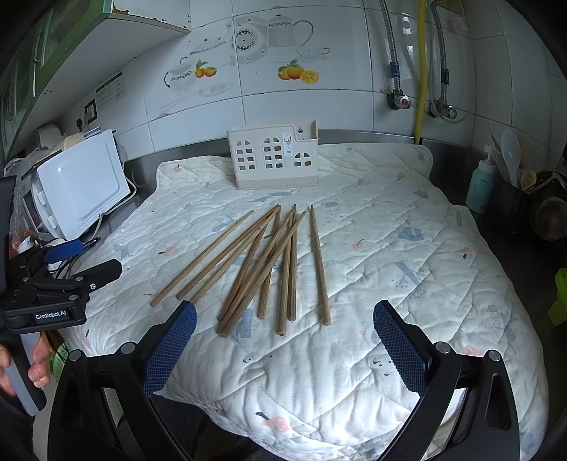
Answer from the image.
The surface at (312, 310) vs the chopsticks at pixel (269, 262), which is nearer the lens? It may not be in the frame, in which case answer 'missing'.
That's the surface at (312, 310).
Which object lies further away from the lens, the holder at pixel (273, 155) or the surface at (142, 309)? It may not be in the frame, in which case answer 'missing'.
That would be the holder at pixel (273, 155).
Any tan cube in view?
no
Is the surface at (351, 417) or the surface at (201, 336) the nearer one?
It's the surface at (351, 417).
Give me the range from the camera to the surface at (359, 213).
Estimated at 366 millimeters.
